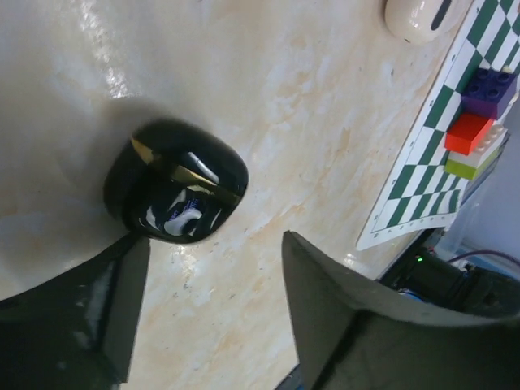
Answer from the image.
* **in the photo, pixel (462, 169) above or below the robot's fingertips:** Above.
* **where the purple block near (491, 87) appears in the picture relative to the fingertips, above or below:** Above.
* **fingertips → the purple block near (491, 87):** 34 centimetres.
